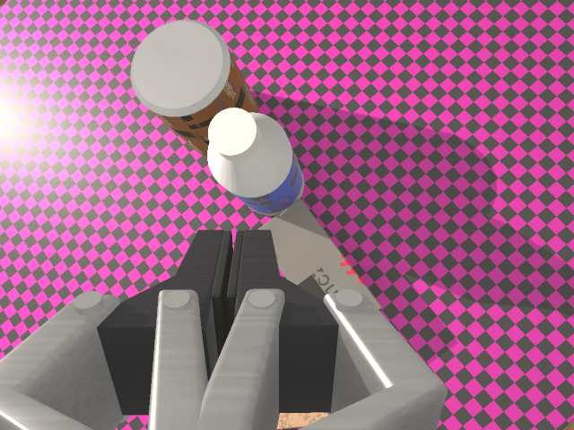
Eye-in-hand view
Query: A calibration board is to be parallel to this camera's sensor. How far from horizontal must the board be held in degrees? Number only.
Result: 12
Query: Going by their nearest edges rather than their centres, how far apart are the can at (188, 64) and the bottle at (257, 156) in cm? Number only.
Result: 1.2
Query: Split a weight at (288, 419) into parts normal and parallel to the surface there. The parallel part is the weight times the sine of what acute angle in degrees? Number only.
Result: 0
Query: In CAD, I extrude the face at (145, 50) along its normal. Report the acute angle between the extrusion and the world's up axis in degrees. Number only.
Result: 0
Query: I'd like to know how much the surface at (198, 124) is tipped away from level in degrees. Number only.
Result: 90
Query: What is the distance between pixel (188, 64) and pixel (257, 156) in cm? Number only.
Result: 8.8
